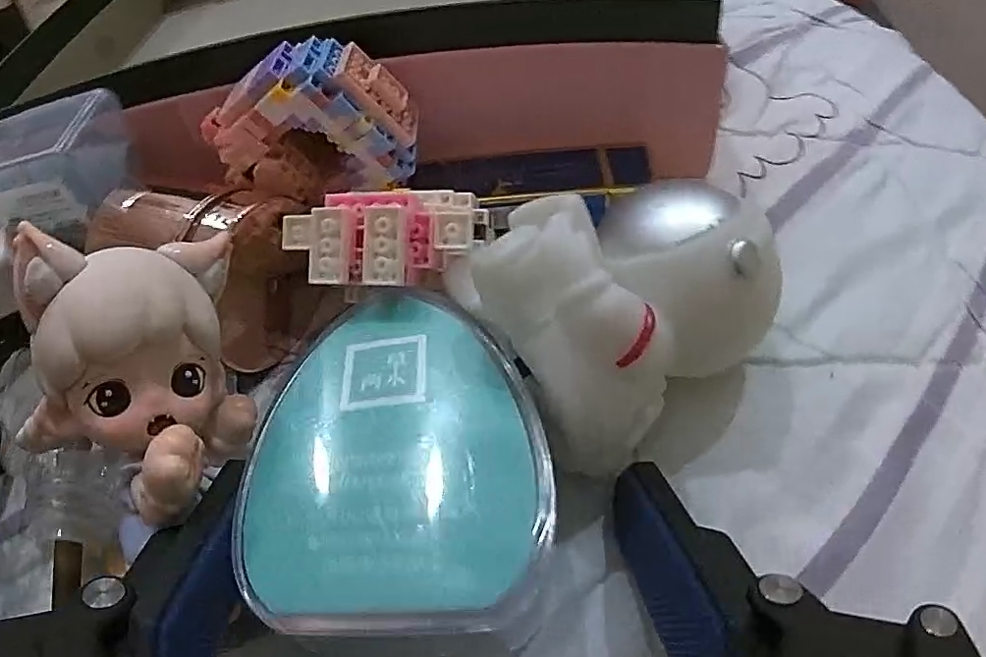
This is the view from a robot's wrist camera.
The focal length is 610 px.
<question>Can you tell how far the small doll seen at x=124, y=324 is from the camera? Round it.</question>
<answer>10 centimetres or so.</answer>
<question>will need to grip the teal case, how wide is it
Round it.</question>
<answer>About 5 centimetres, judging by the image.</answer>
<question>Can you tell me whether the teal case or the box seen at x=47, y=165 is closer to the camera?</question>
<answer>The teal case, by the look of it.</answer>
